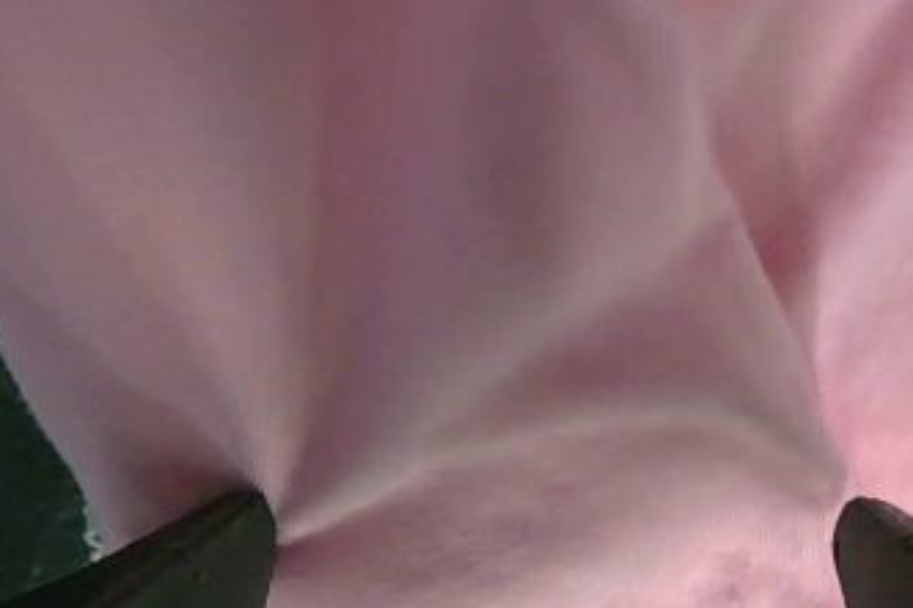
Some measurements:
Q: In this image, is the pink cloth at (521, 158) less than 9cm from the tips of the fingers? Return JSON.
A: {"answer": true}
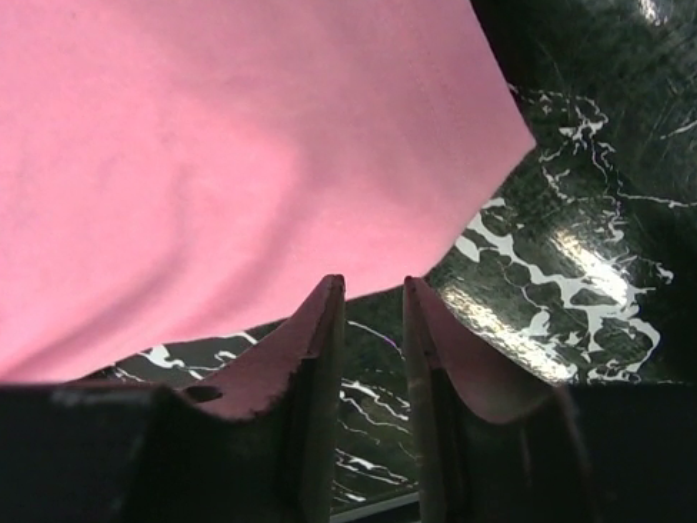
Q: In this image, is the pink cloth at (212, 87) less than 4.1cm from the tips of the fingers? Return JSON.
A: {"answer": false}
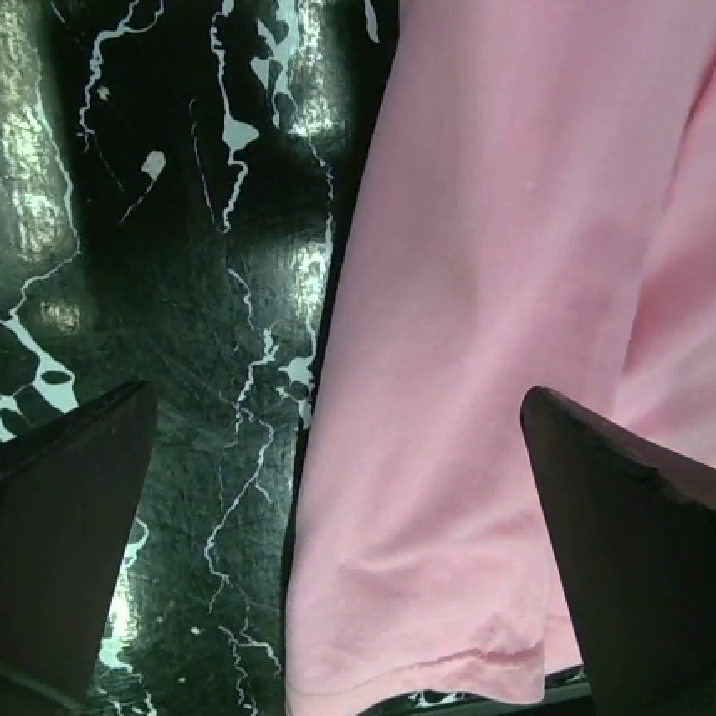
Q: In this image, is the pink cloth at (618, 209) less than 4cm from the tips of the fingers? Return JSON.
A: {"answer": false}
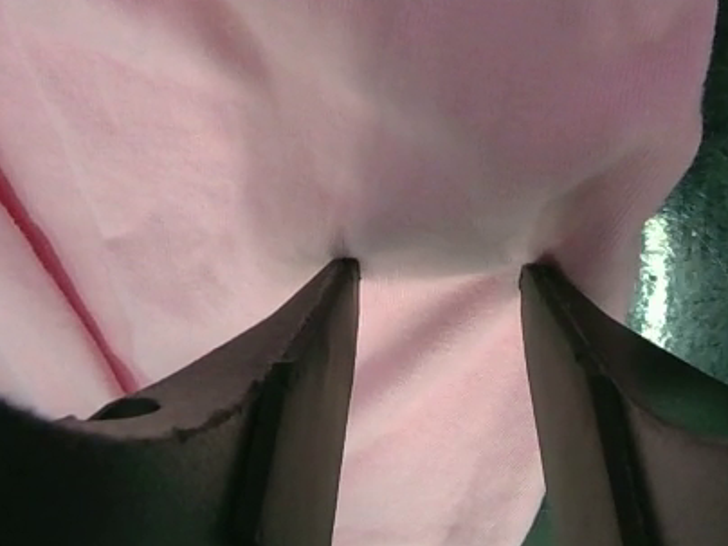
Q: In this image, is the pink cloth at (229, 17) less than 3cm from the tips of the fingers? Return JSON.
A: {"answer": false}
